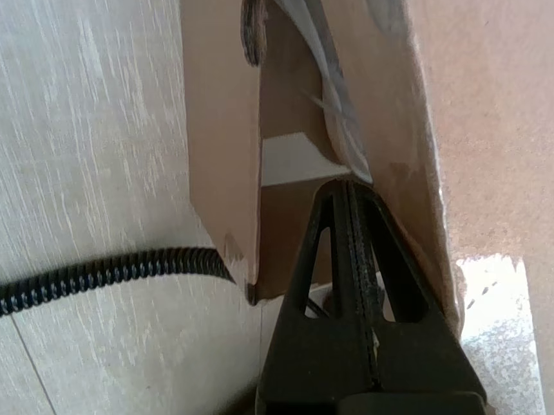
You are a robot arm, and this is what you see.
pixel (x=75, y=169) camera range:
0.31 metres
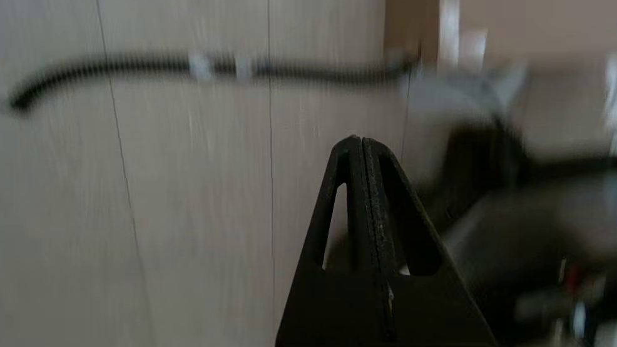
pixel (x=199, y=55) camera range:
0.56 metres
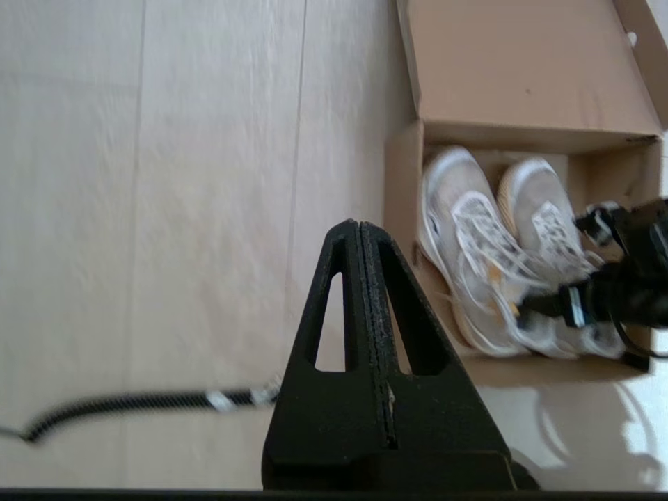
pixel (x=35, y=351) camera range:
0.57 metres
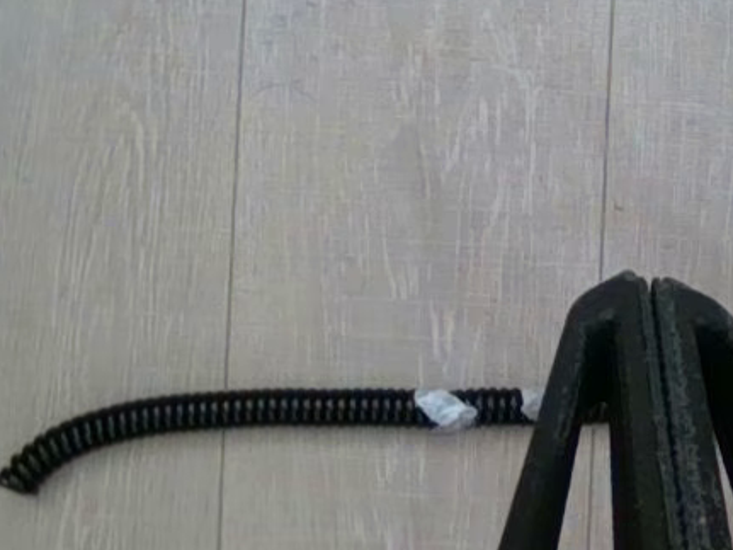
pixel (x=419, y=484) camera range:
0.63 metres
